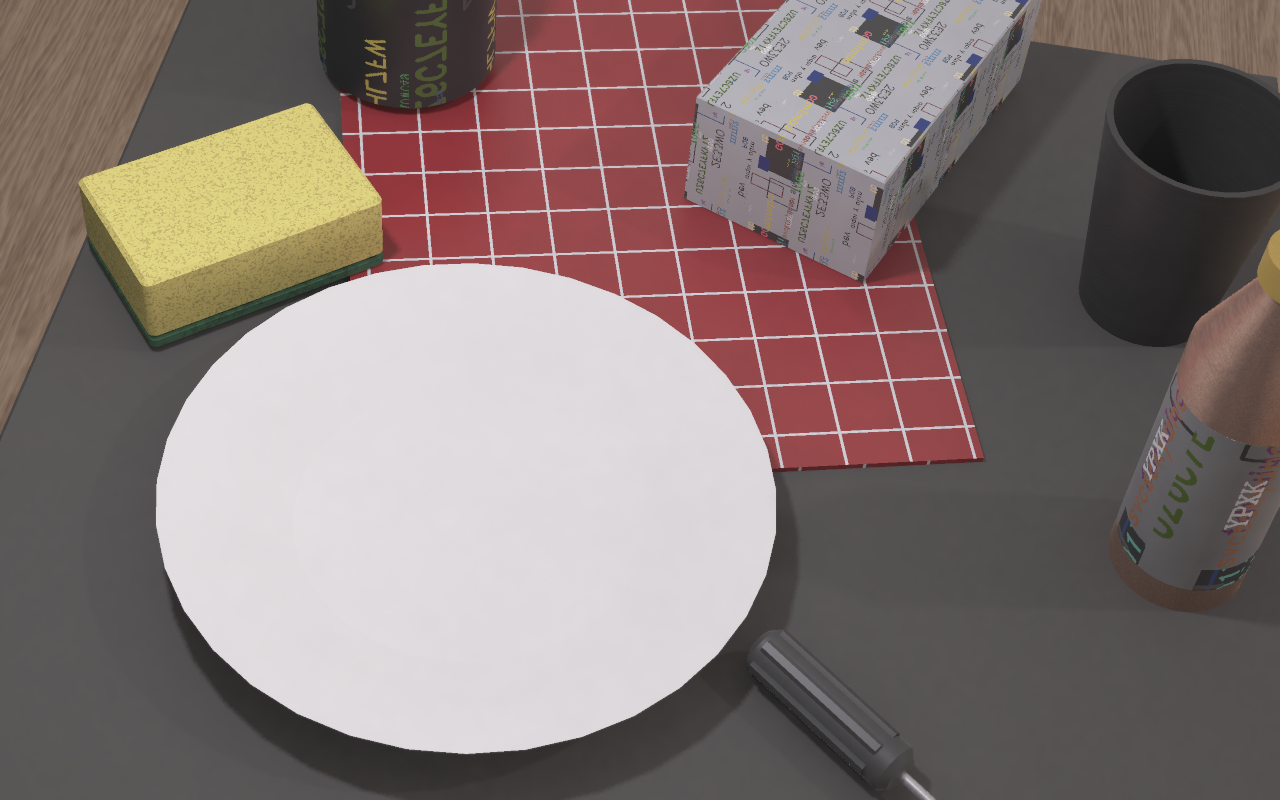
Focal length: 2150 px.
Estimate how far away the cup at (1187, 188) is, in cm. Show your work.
True size ~ 12.7 cm
Edges: (1163, 346), (1207, 61)
Apparent size = sqrt((1207 - 1163)**2 + (346 - 61)**2) = 288 px
Distance = focal length * true size / apparent size = 2150 * 12.7 / 288 = 94.8 cm
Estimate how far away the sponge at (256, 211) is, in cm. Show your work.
True size ~ 11.9 cm
Edges: (103, 268), (362, 172)
Apparent size = sqrt((362 - 103)**2 + (268 - 172)**2) = 276 px
Distance = focal length * true size / apparent size = 2150 * 11.9 / 276 = 92.7 cm
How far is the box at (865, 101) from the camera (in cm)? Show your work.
True size ~ 11.2 cm
Edges: (765, 24), (951, 167)
Apparent size = sqrt((951 - 765)**2 + (167 - 24)**2) = 235 px
Distance = focal length * true size / apparent size = 2150 * 11.2 / 235 = 102.5 cm
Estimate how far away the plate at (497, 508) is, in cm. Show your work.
True size ~ 24.3 cm
Edges: (156, 508), (775, 508)
Apparent size = 775 - 156 = 619 px
Distance = focal length * true size / apparent size = 2150 * 24.3 / 619 = 84.4 cm
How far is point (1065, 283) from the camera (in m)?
0.989
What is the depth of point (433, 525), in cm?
86.3
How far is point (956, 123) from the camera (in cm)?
99.5
